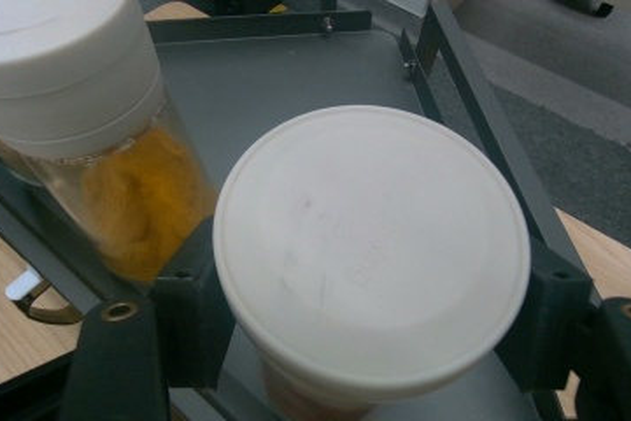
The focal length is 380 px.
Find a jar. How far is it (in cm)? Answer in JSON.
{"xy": [56, 81], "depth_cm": 8.8}
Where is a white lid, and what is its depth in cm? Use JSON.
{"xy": [372, 234], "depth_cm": 6.4}
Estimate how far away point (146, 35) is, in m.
0.11
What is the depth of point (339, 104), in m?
0.25
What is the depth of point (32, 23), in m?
0.09
